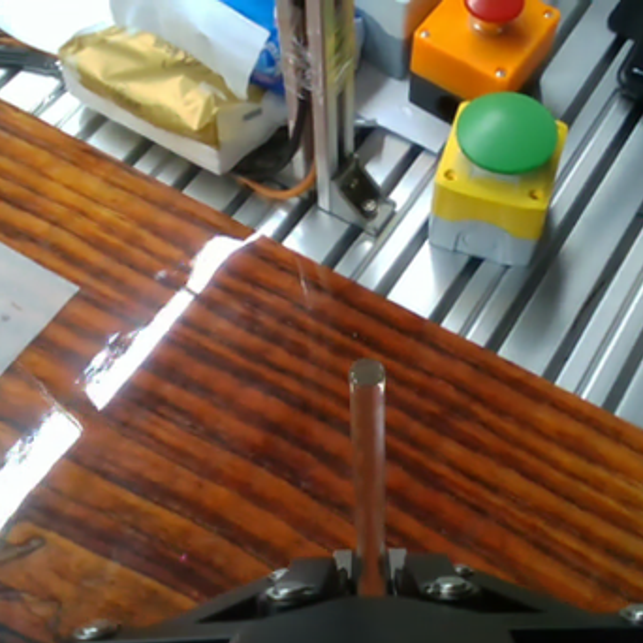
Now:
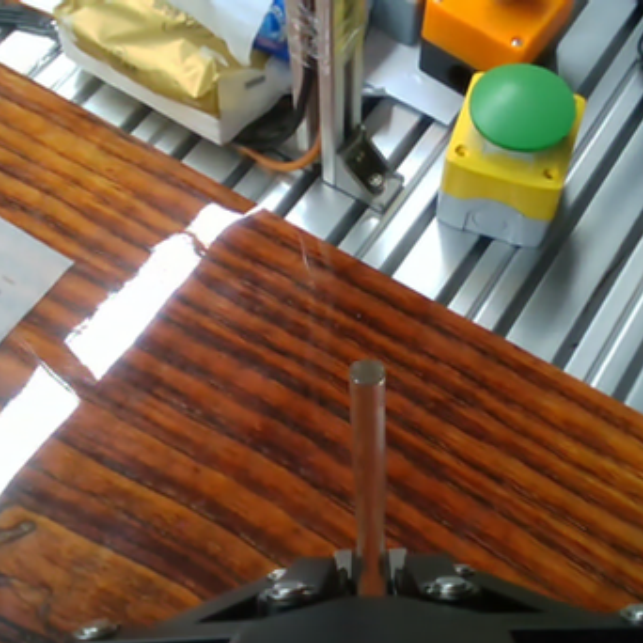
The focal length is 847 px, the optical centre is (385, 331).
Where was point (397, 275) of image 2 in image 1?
[391, 295]
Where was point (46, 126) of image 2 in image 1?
[52, 161]
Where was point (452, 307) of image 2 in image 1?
[445, 325]
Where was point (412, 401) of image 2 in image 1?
[409, 415]
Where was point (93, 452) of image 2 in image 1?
[99, 469]
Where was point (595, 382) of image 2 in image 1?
[585, 394]
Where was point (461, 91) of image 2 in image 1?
[448, 119]
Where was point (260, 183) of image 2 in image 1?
[258, 210]
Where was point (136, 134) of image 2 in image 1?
[138, 167]
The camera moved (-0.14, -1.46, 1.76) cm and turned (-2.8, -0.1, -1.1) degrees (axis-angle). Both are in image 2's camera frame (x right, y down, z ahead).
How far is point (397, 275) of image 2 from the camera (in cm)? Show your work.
Match in image 1: (391, 295)
Lens distortion: small
Without the rotation = (391, 295) rotated by (2.8, 0.1, 1.1) degrees = (394, 254)
Disparity in y = 254 - 275 = -21 px
Pixels from centre = 254 - 331 = -77 px
Depth = (focal length × move down - pixels from centre × move ahead) / disparity = (847 × (-1.46) - (-77) × 1.76) / (-21) = (-1236.62 - (-135.52)) / (-21) = -1101.1 / (-21) = 52.4 cm
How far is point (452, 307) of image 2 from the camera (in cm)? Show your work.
Match in image 1: (445, 325)
Lens distortion: small
Without the rotation = (445, 325) rotated by (2.8, 0.1, 1.1) degrees = (447, 285)
Disparity in y = 285 - 307 = -22 px
Pixels from centre = 285 - 331 = -46 px
Depth = (focal length × move down - pixels from centre × move ahead) / disparity = (847 × (-1.46) - (-46) × 1.76) / (-22) = (-1236.62 - (-80.96)) / (-22) = -1155.66 / (-22) = 52.5 cm
